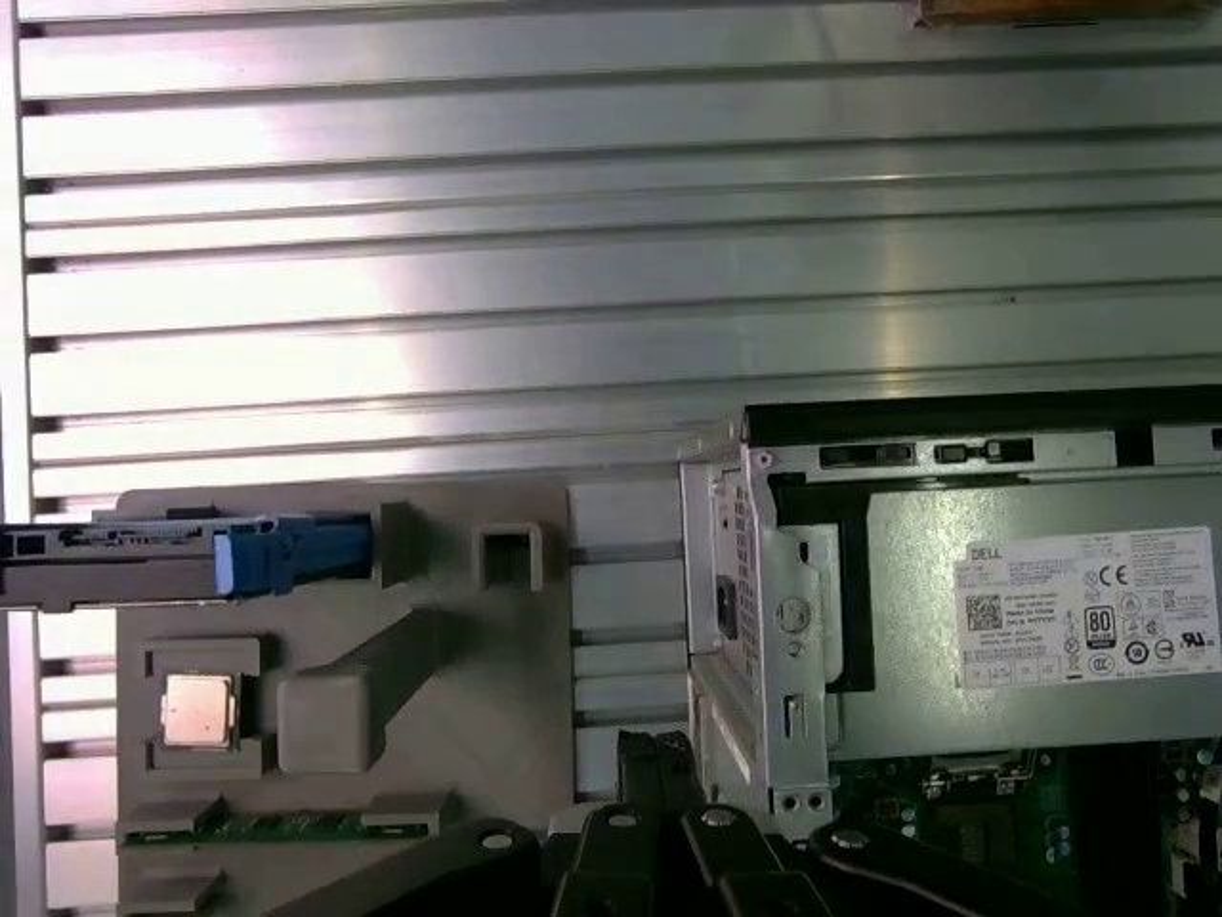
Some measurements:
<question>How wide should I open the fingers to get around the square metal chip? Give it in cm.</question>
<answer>Close to 3.4 cm.</answer>
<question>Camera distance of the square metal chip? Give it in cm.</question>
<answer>It's 34.6 cm away.</answer>
